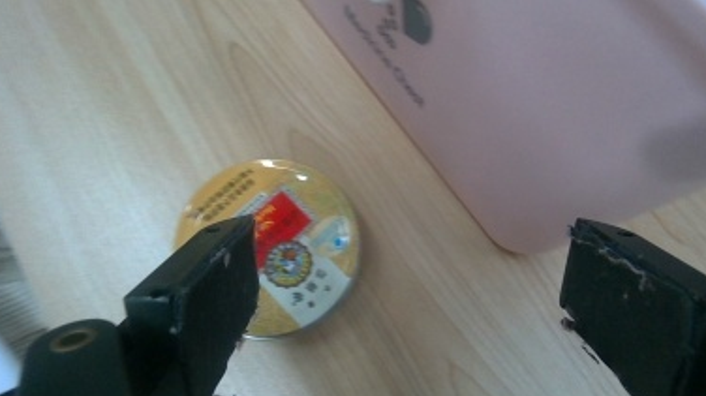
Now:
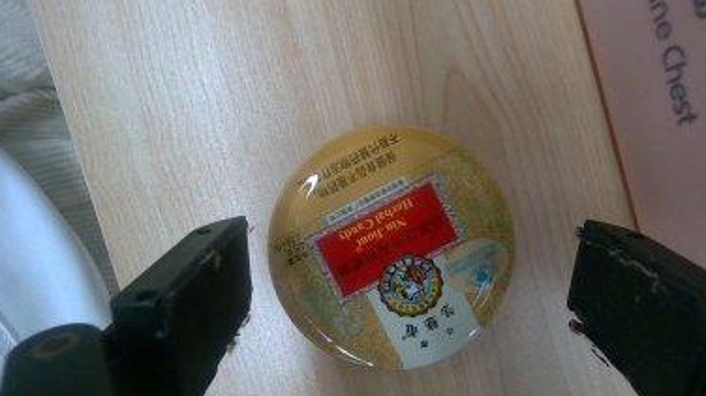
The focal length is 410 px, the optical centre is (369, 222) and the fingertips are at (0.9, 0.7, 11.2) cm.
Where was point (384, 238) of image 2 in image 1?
[260, 236]
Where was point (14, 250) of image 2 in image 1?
out of view
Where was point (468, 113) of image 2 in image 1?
[309, 153]
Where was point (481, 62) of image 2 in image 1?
[310, 122]
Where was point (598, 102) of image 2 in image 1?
[396, 125]
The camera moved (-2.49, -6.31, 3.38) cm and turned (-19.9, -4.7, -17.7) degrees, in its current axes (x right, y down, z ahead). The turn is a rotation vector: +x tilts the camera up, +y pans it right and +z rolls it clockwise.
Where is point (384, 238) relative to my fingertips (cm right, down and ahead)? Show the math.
In image 1: (260, 236)
Lens distortion: small
Corrected for the turn = (260, 236) rotated by (19.9, 4.7, 17.7) degrees = (313, 61)
Disparity in y = 61 - 238 = -177 px
Pixels from centre = 61 - 222 = -161 px
Depth = (focal length * move down - pixels from centre * move ahead) / disparity = (410 * (-6.31) - (-161) * 3.38) / (-177) = (-2587.1 - (-544.18)) / (-177) = -2042.92 / (-177) = 11.5 cm
Right of the camera = (x - centre x) * depth / focal length = (384 - 369) * 11.5 / 410 = 0.4 cm
Down from the camera = (y - centre y) * depth / focal length = (238 - 222) * 11.5 / 410 = 0.4 cm
Offset = (right, down, depth) - fingertips = (0.4, 0.4, 11.5) - (0.9, 0.7, 11.2) = (-0.5, -0.3, 0.3) cm
Between the fingers? yes
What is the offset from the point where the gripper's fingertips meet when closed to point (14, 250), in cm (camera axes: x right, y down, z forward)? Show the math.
In image 1: out of view, so can't triangulate
Depth by eye ≈ 17.2 cm
Right of the camera ≈ -15.1 cm
Down from the camera ≈ 1.2 cm
Offset = (right, down, depth) - fingertips = (-15.1, 1.2, 17.2) - (0.9, 0.7, 11.2) = (-16.0, 0.5, 6.0) cm
Between the fingers? no
